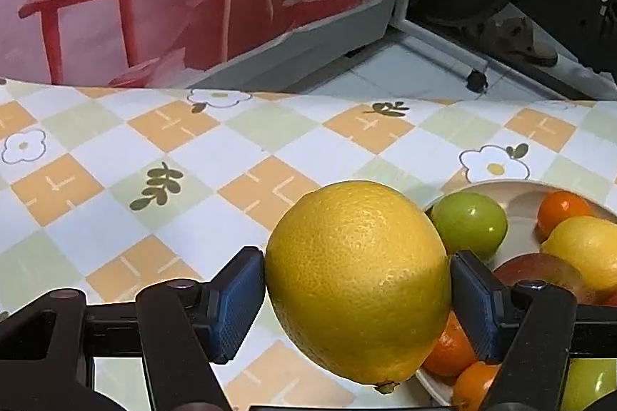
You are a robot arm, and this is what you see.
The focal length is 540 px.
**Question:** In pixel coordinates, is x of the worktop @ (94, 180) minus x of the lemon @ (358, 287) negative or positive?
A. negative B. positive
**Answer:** A

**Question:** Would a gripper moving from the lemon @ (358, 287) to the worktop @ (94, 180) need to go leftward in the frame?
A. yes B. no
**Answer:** A

